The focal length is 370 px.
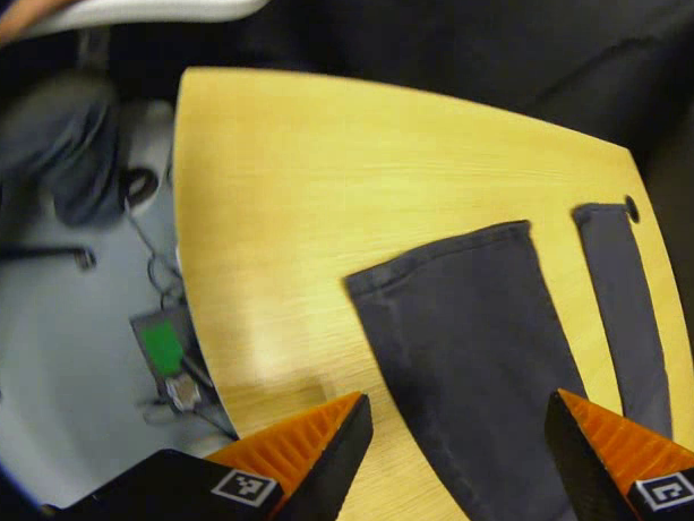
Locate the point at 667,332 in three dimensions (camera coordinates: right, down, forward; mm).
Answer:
(490, 139, 393)

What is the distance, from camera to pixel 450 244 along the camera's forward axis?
0.802ft

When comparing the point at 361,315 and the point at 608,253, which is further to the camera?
the point at 608,253

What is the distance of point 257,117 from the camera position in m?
0.209

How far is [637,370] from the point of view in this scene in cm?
30.3

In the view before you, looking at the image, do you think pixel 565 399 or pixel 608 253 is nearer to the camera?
pixel 565 399

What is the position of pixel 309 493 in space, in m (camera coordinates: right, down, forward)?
(-0.018, 0.076, 0.087)

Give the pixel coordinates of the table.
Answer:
(291,182)

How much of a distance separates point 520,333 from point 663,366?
1.060ft

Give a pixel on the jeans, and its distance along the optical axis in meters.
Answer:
(483, 352), 0.233 meters

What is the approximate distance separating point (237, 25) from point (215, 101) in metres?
0.656

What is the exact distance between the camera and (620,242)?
357 millimetres

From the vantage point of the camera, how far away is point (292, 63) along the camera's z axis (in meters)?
0.766

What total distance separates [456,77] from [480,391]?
0.729 metres

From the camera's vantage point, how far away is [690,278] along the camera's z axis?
45.1 cm

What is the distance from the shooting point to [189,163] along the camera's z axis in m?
0.189

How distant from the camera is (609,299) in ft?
1.028

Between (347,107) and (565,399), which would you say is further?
(347,107)

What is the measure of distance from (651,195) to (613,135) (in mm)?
170
